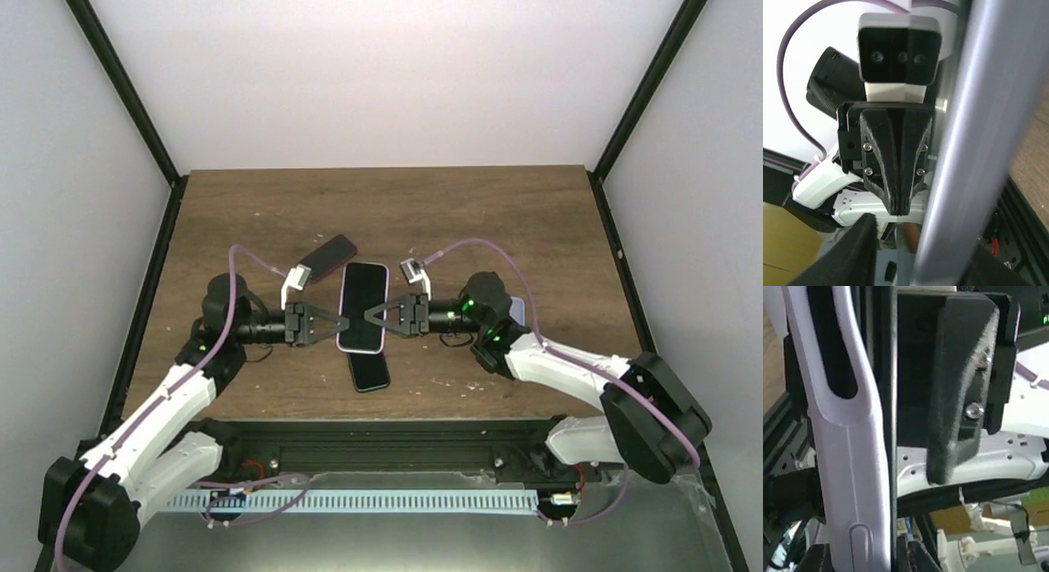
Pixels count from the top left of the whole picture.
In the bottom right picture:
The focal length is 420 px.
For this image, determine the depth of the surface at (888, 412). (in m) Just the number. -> 0.078
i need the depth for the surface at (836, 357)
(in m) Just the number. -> 0.068
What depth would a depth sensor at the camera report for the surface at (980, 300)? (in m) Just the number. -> 0.159
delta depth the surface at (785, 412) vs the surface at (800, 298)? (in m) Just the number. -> 0.589
